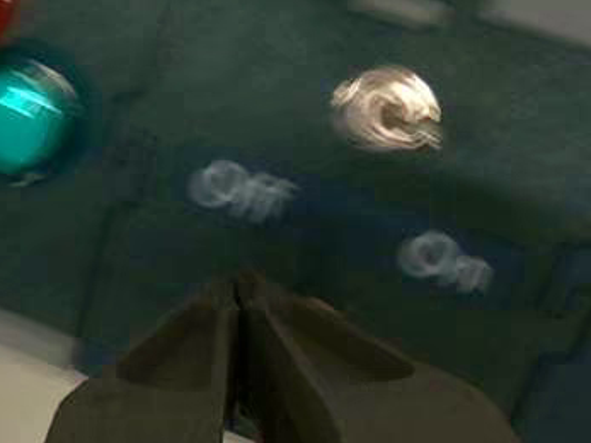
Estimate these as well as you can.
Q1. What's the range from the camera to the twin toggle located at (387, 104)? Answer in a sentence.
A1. The twin toggle located at (387, 104) has a depth from the camera of 15.3 centimeters.

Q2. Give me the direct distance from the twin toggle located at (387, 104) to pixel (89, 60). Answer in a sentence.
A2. Measured point to point, the twin toggle located at (387, 104) and pixel (89, 60) are 6.5 centimeters apart.

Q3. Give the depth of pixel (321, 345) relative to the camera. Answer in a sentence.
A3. In camera coordinates, pixel (321, 345) has a depth of 10.4 centimeters.

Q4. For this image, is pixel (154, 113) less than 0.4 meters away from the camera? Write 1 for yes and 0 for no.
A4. 1

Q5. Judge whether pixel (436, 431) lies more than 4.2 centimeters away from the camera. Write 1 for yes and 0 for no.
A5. 1

